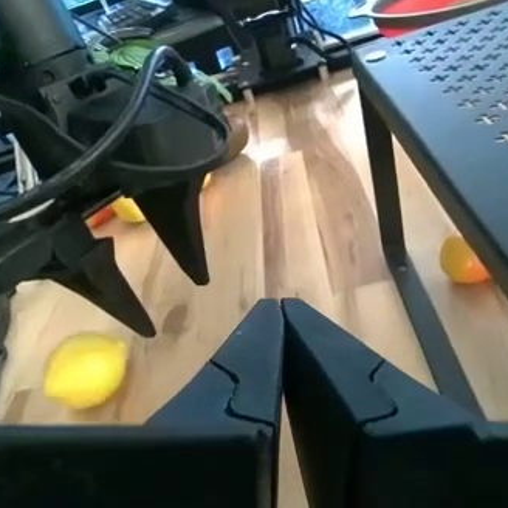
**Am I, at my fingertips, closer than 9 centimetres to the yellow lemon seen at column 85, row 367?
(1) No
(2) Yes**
1

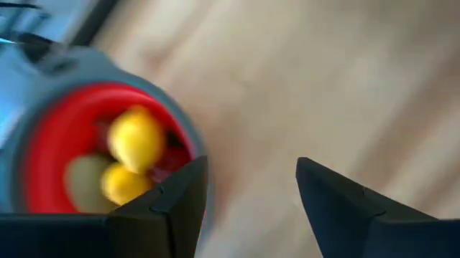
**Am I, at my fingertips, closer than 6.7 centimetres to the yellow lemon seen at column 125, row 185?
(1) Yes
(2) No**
2

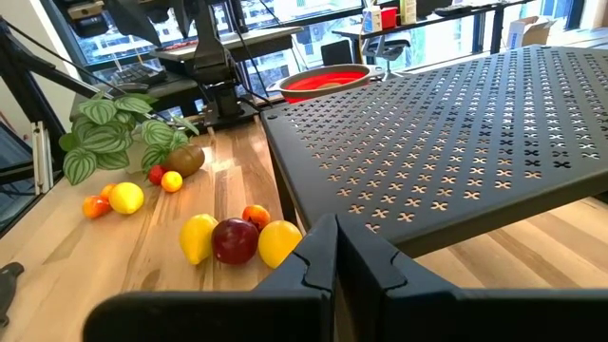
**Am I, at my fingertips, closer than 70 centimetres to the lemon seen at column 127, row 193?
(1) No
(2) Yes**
2

